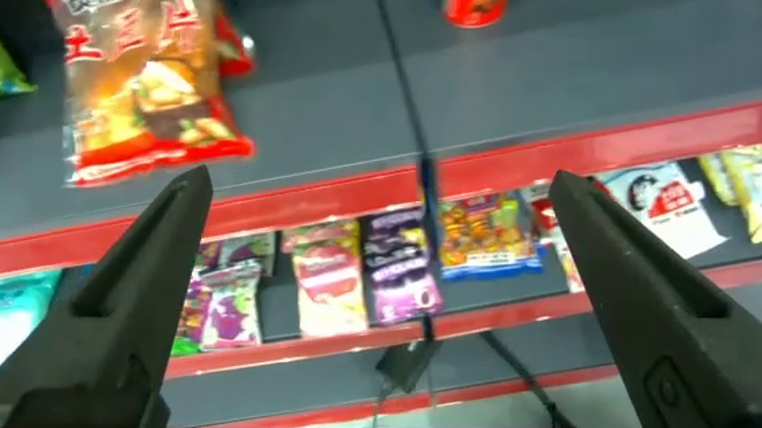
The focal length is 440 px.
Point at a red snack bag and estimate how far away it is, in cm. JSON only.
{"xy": [150, 117], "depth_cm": 40.2}
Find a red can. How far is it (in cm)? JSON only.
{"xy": [463, 10], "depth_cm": 46.4}
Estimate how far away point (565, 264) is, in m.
0.727
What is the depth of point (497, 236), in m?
0.740
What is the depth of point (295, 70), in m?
0.484
